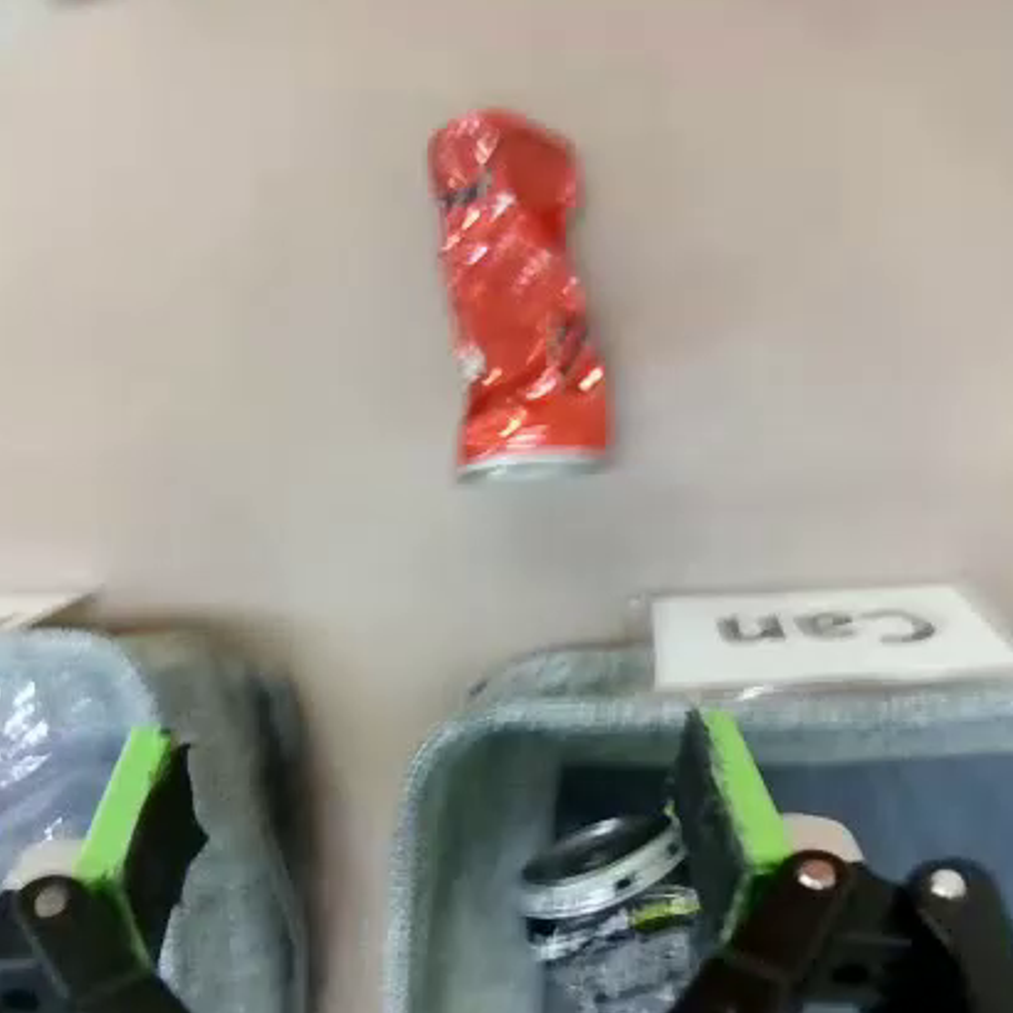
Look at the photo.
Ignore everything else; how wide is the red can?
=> Somewhere near 4.5cm.
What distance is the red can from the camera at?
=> Roughly 28.2cm from the viewpoint.
